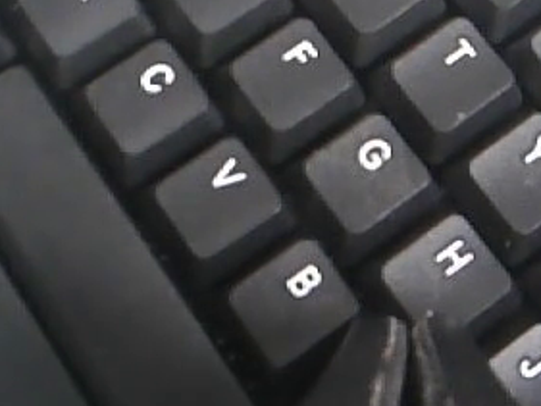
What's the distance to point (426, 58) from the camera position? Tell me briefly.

The range from the camera to point (426, 58) is 0.136 m.

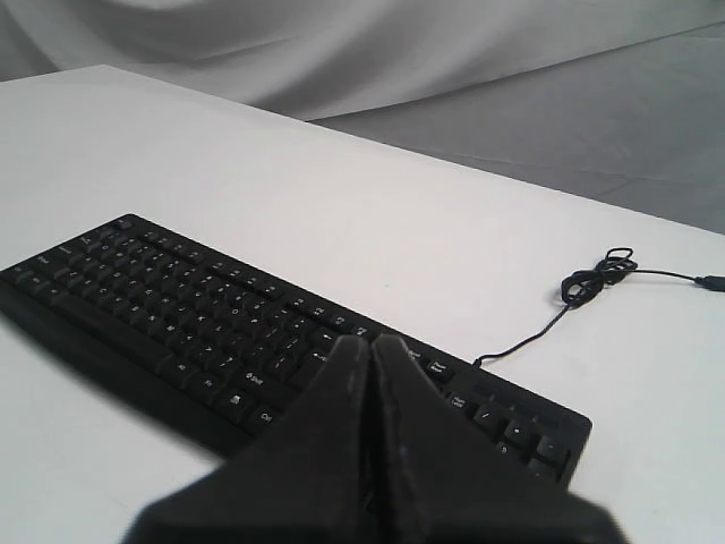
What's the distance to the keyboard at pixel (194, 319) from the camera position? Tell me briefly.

The range from the camera to the keyboard at pixel (194, 319) is 0.395 m.

